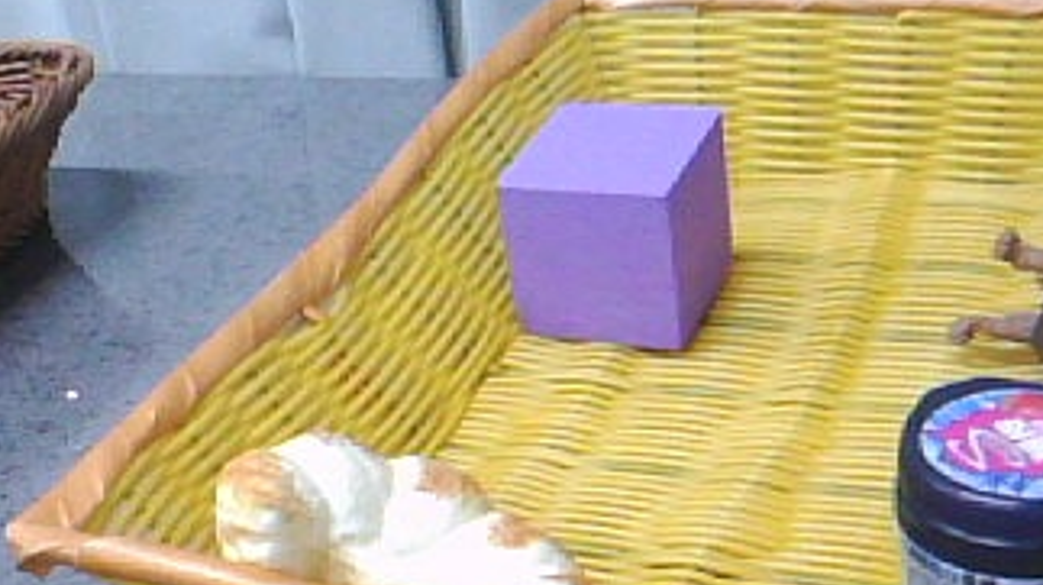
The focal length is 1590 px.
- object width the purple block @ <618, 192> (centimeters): 8.0
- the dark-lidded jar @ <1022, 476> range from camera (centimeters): 32.0
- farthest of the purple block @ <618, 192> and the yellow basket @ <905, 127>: yellow basket
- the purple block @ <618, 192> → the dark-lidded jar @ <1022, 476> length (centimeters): 21.2
